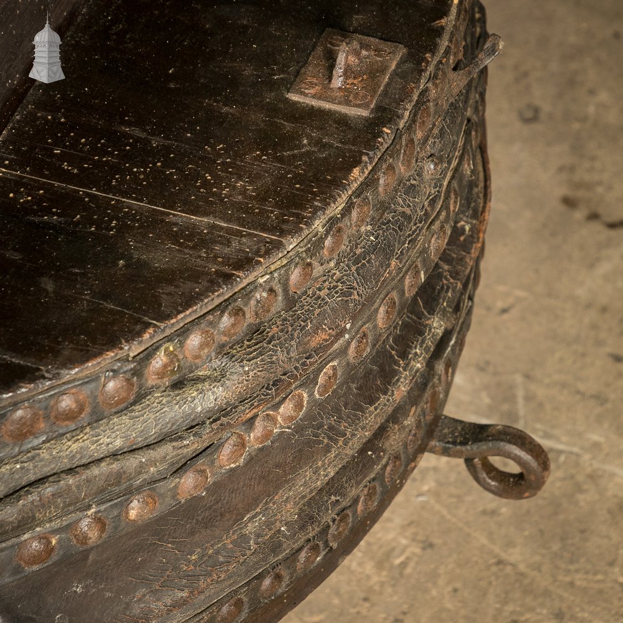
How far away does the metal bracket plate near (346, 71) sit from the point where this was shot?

89.4 centimeters

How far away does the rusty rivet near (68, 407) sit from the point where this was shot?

76.8 centimeters

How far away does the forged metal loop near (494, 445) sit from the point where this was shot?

101.2 centimeters

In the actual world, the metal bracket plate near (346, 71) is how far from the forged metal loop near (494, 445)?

26.9 centimeters

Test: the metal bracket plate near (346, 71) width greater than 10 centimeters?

No

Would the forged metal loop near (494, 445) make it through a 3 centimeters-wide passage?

No

